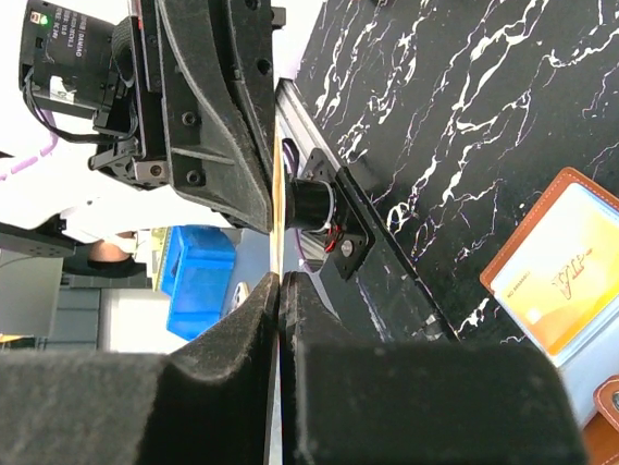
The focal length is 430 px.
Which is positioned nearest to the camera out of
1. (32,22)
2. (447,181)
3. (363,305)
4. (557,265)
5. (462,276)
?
(32,22)

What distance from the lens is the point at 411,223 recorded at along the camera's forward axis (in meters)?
0.414

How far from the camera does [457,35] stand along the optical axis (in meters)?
0.383

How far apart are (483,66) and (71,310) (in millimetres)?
2665

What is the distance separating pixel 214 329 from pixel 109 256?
1496 mm

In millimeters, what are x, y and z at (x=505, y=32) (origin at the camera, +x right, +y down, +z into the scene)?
(155, -159, 336)

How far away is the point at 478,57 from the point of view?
0.358 m

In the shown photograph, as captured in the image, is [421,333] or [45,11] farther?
[421,333]

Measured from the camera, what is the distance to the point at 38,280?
40.60 inches

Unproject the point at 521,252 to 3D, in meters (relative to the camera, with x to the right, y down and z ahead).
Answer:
(0.146, 0.013, 0.294)

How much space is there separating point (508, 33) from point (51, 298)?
1.101 metres

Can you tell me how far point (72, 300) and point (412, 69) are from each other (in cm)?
258.2

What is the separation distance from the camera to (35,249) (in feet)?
1.607

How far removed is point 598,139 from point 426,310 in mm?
193

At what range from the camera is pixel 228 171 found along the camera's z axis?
0.191 meters

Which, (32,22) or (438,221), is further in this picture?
(438,221)

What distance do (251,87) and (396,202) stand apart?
0.893 feet

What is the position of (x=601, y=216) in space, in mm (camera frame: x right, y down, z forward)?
(170, -9, 248)

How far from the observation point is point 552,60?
0.298 m

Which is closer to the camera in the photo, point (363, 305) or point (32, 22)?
point (32, 22)

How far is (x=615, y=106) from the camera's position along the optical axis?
259mm

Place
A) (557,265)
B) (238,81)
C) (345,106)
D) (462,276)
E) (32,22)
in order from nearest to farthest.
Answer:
1. (238,81)
2. (32,22)
3. (557,265)
4. (462,276)
5. (345,106)

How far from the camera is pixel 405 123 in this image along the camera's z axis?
43.7cm
